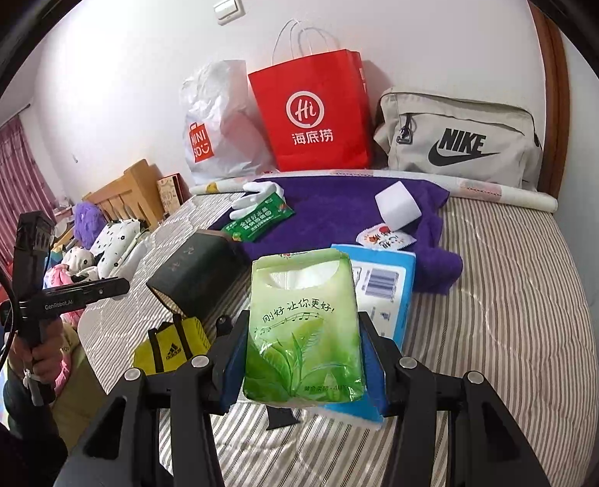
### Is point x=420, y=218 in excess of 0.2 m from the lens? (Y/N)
Y

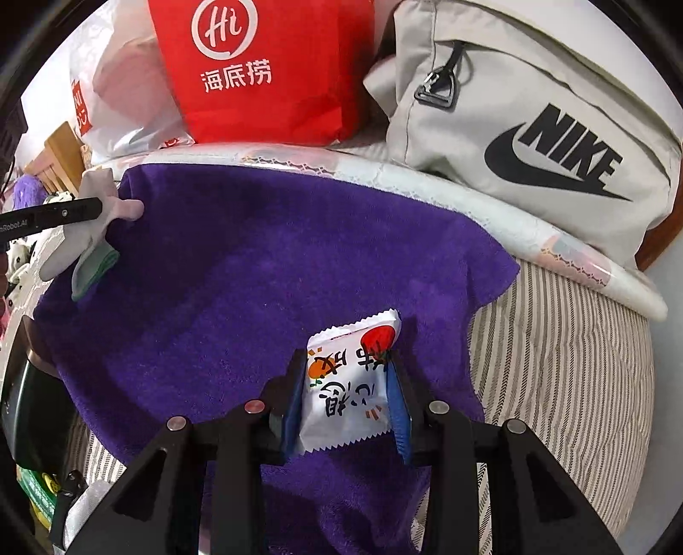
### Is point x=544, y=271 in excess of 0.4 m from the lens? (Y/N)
N

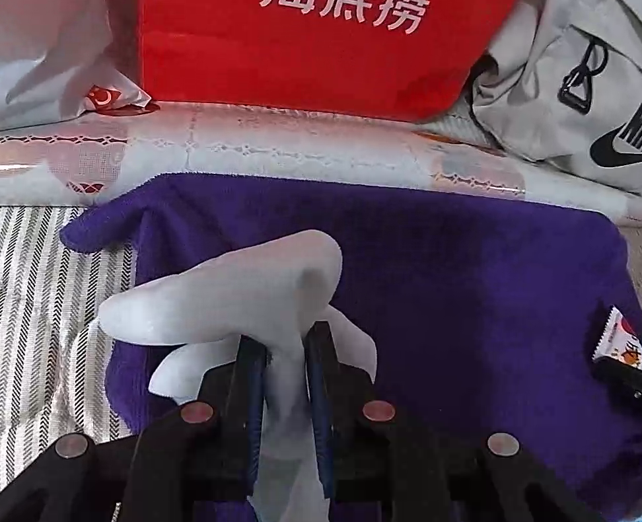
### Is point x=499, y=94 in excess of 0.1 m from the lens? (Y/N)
Y

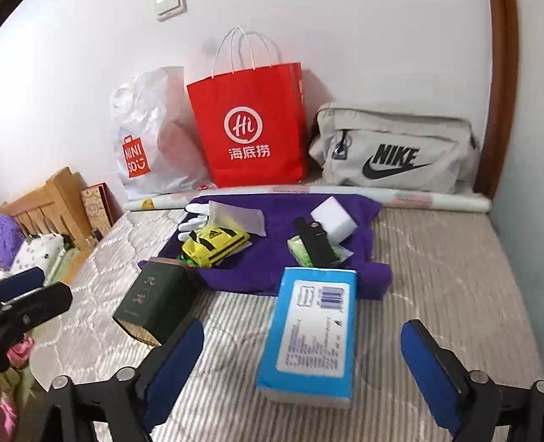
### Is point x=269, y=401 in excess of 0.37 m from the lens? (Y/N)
N

